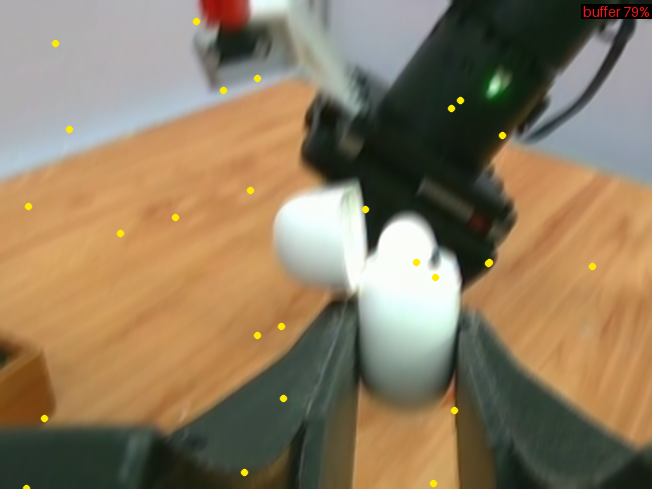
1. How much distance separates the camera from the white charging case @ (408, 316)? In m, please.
0.124 m
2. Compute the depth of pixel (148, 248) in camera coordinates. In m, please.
0.577 m
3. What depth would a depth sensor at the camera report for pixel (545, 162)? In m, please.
0.748 m
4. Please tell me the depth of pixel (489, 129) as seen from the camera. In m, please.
0.276 m
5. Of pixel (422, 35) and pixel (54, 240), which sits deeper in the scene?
pixel (422, 35)
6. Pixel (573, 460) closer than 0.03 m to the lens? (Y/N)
N
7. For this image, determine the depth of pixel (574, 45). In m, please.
0.262 m
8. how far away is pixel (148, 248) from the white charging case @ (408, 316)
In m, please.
0.480 m
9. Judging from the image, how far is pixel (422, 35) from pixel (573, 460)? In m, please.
0.901 m
